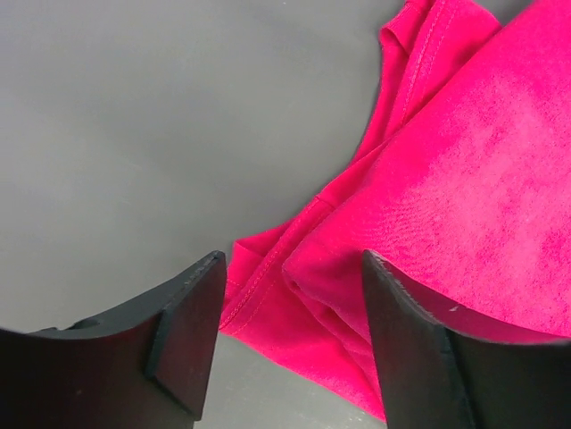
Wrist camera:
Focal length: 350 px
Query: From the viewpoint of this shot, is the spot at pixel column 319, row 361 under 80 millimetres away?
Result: no
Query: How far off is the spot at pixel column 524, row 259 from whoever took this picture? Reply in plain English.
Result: Roughly 166 millimetres.
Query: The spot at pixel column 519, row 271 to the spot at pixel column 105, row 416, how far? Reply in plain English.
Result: Around 178 millimetres.
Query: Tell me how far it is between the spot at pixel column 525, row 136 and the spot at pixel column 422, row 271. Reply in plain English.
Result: About 84 millimetres apart.
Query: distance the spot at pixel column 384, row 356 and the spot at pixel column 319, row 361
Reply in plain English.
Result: Close to 79 millimetres.
